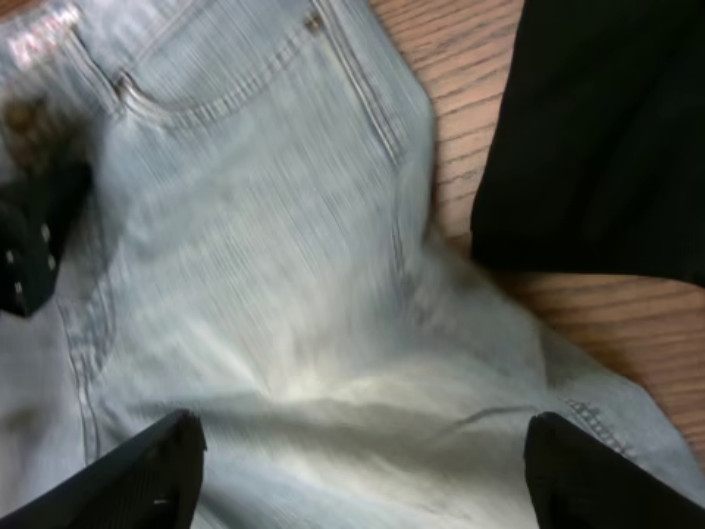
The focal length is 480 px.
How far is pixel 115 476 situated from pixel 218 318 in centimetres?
21.4

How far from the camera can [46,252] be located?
22.8 cm

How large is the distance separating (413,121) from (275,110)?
0.07 metres

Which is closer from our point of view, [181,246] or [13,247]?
[13,247]

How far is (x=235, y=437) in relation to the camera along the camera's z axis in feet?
0.91

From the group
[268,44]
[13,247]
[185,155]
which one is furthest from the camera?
[185,155]

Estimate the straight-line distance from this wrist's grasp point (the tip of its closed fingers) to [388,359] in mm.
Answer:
157

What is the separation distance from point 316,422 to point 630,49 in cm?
23.2

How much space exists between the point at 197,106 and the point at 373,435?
0.664ft

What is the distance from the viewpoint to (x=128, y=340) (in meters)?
0.30

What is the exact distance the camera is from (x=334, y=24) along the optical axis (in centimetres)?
23.4

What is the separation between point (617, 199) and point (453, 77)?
9.2cm

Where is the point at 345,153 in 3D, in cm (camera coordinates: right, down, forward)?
(-0.3, -5.6, 24.2)

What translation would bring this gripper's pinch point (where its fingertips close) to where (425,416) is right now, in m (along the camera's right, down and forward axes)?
(0.036, 0.045, 0.154)

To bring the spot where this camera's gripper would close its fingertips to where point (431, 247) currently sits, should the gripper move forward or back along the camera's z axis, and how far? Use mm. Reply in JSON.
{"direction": "forward", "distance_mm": 142}

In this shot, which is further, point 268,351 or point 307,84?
point 268,351

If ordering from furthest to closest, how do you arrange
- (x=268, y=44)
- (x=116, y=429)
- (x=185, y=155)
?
1. (x=116, y=429)
2. (x=185, y=155)
3. (x=268, y=44)

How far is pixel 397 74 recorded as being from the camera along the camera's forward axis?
22.9 centimetres

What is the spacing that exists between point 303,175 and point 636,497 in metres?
0.21

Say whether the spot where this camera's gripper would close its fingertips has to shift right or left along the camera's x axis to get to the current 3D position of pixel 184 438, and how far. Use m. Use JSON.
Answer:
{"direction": "left", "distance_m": 0.033}

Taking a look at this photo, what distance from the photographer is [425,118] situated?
22.9 centimetres

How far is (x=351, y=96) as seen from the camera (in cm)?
23.7

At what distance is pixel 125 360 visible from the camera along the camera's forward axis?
0.30 meters

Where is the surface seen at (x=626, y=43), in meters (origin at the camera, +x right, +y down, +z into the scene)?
(0.112, -0.091, 0.191)

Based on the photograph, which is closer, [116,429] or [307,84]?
[307,84]

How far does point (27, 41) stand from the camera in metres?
0.28

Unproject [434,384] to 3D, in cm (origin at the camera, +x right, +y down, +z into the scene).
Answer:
(4.2, 6.2, 24.5)
